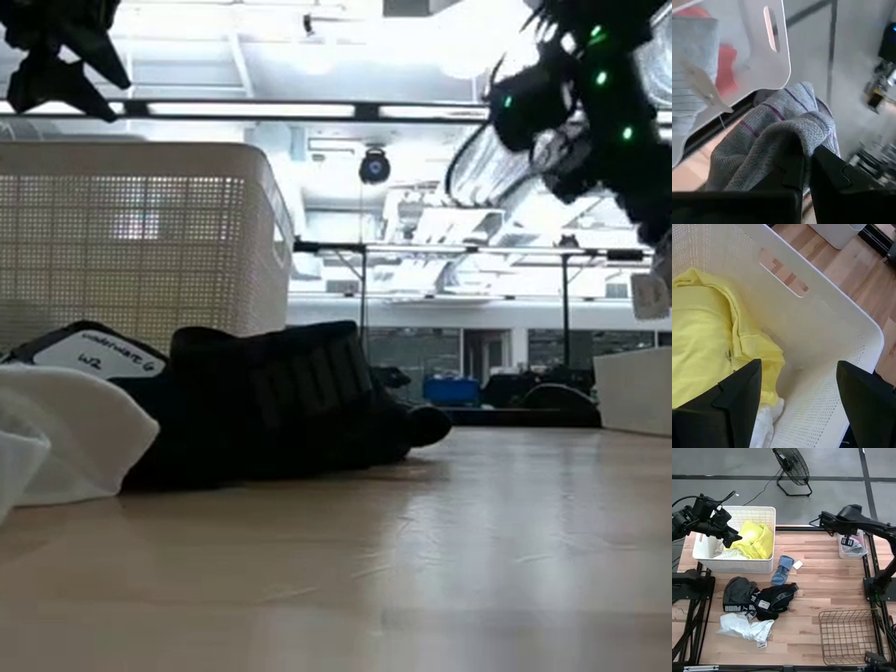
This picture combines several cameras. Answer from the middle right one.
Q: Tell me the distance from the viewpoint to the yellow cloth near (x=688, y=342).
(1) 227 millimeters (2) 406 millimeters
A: 1
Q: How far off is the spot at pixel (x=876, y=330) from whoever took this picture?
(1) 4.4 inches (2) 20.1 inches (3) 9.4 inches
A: 3
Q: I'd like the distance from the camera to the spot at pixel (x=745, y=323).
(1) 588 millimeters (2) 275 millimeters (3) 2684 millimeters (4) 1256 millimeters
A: 2
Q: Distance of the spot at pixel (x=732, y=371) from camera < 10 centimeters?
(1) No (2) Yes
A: 1
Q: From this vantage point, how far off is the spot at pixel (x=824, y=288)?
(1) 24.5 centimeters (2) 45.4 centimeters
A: 1
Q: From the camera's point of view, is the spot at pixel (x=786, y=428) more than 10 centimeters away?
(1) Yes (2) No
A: 1
